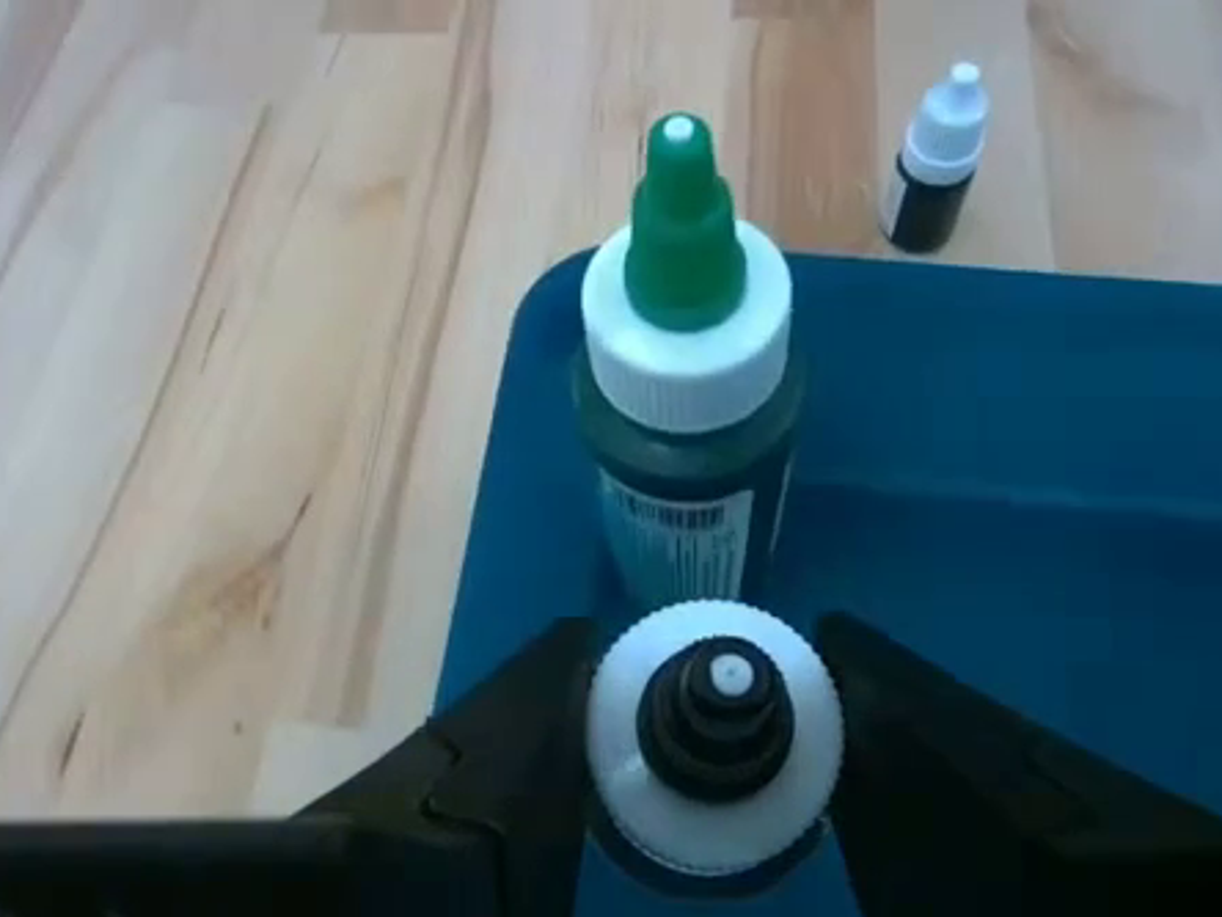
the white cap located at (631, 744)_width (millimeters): 25
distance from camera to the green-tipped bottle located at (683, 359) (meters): 0.11
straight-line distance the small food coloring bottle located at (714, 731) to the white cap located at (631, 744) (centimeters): 1
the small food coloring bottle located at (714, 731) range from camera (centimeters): 8
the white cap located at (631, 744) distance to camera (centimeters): 9
